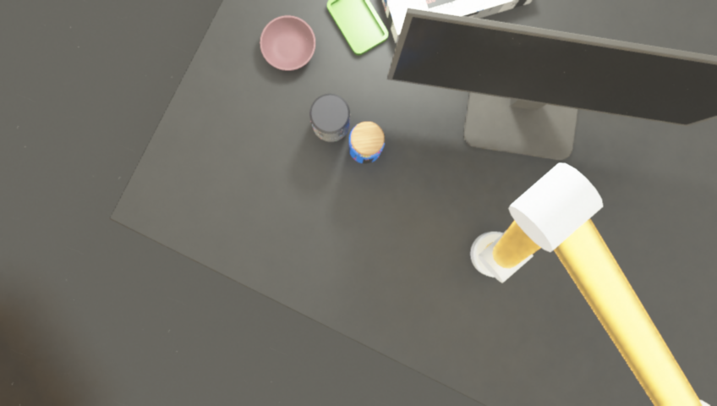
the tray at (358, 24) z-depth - 122 centimeters
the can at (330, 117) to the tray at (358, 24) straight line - 24 centimeters
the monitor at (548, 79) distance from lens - 96 centimeters
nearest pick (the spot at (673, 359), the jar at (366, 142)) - the spot at (673, 359)
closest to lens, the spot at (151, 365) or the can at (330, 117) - the can at (330, 117)
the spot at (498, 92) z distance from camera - 109 centimeters
